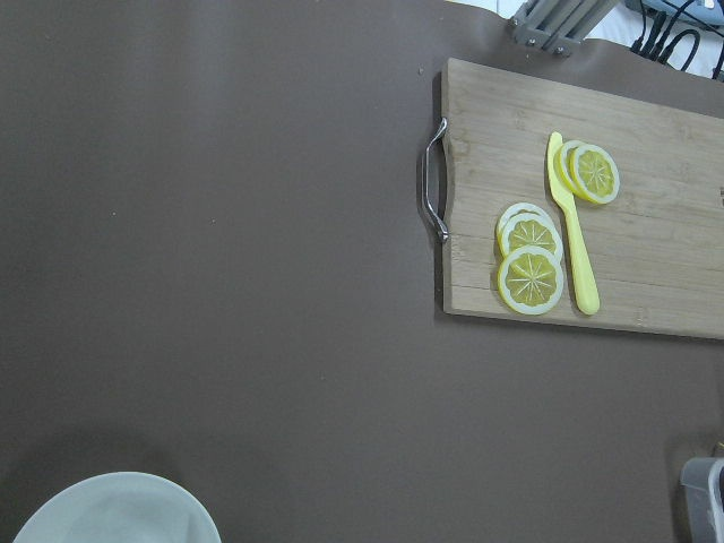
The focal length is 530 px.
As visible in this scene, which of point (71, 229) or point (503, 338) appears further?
point (503, 338)

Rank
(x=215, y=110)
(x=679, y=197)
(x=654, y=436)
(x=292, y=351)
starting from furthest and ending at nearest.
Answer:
1. (x=679, y=197)
2. (x=654, y=436)
3. (x=215, y=110)
4. (x=292, y=351)

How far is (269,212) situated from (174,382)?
0.482 feet

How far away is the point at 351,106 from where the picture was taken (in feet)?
1.519

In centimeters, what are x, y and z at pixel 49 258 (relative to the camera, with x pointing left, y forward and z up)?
(21.9, 36.7, 1.1)

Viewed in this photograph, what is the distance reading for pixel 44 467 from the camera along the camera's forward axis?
1.101 ft

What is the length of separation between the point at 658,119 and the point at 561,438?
1.121 feet

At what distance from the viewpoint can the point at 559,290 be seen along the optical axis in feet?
1.453

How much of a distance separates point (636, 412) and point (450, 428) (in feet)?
0.586

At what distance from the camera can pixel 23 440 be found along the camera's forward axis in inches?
13.23

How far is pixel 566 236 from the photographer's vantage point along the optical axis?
470 millimetres

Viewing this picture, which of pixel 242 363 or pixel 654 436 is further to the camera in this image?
pixel 654 436

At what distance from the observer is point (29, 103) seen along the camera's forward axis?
0.390 m

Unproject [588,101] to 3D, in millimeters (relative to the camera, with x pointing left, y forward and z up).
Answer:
(-223, 518, 171)

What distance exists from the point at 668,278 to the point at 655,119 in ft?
0.560

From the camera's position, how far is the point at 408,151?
46.7 cm

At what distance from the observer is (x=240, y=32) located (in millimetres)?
452

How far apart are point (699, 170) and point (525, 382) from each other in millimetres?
302

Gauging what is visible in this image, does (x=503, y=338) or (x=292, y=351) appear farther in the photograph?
(x=503, y=338)

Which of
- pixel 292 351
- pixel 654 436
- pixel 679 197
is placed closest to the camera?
pixel 292 351

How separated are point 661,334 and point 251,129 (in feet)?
1.357

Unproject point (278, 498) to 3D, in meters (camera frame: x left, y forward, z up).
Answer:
(0.059, 0.368, -0.156)

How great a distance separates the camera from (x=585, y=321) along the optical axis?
17.87 inches
